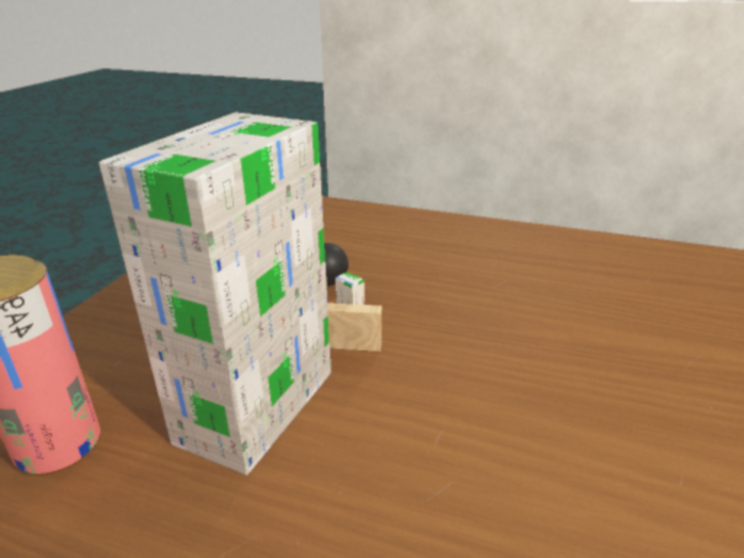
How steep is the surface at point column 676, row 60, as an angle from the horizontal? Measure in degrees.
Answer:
90
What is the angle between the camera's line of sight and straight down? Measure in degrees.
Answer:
60
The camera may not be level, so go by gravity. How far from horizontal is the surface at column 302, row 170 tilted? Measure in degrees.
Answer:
90
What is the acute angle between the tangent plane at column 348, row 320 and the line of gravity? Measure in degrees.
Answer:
0
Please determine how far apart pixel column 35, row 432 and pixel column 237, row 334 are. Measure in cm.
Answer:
14.3
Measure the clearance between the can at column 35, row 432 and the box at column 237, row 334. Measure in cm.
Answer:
4.9
